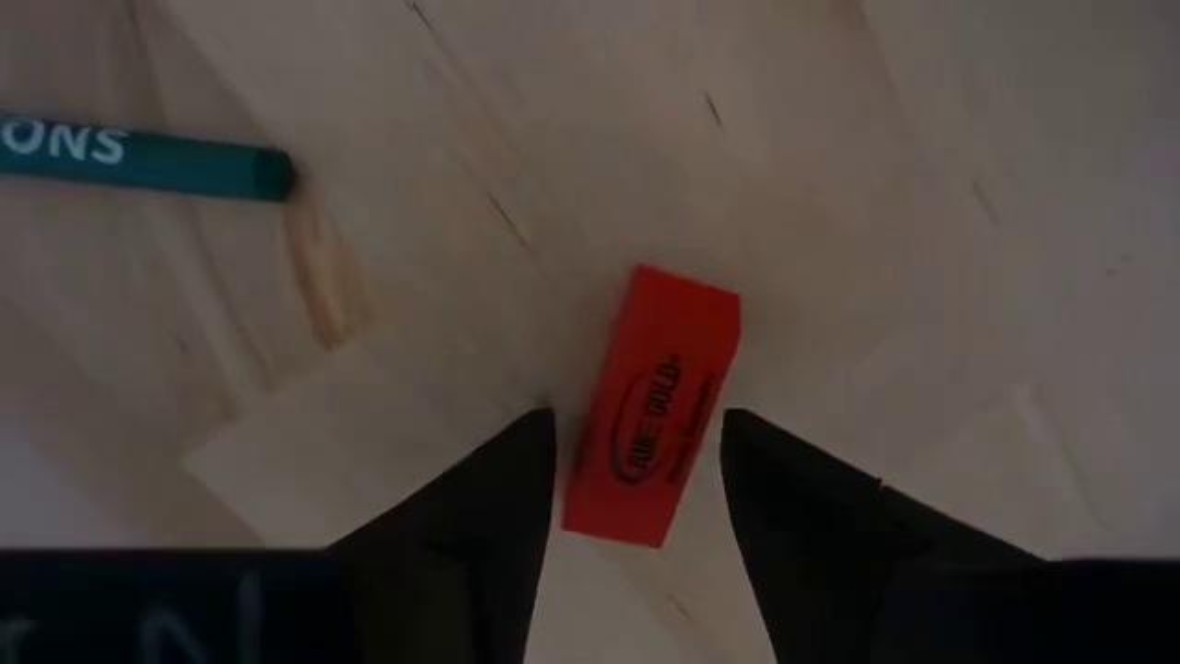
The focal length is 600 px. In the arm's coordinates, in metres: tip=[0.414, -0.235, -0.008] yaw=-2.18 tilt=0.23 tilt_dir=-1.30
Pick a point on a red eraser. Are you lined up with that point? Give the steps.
Red eraser: at (677, 331)
Spot straight below the gripper: (648, 441)
Gap right in the picture: about 0.003 m
Gap up in the picture: about 0.022 m
Picture right, in the arm's axes = (cos(yaw), sin(yaw)) = (cos(-2.18), sin(-2.18)) = (-0.572, -0.820)
Picture up, in the arm's axes = (-sin(yaw), cos(yaw)) = (0.820, -0.572)
Move = gap right * picture right + gap up * picture up = 0.003 * (-0.572, -0.820) + 0.022 * (0.820, -0.572) = (0.016, -0.015) m
New position = tip + move = (0.414, -0.235) + (0.016, -0.015) = (0.430, -0.250) m
Distance to move = sqrt(0.016^2 + (-0.015)^2) = 0.022 m
Lined up (within 0.02 m)? 0.022 >= 0.02, so no
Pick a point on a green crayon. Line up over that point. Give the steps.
Green crayon: at (59, 150)
Spot straight below the gripper: (648, 441)
Gap right in the picture: about -0.080 m
Gap up in the picture: about 0.049 m
Picture right, in the arm's axes = (cos(yaw), sin(yaw)) = (cos(-2.18), sin(-2.18)) = (-0.572, -0.820)
Picture up, in the arm's axes = (-sin(yaw), cos(yaw)) = (0.820, -0.572)
Move = gap right * picture right + gap up * picture up = -0.080 * (-0.572, -0.820) + 0.049 * (0.820, -0.572) = (0.086, 0.038) m
New position = tip + move = (0.414, -0.235) + (0.086, 0.038) = (0.500, -0.197) m
Distance to move = sqrt(0.086^2 + 0.038^2) = 0.094 m
Lined up to begin with (within 0.02 m)? 0.094 >= 0.02, so no
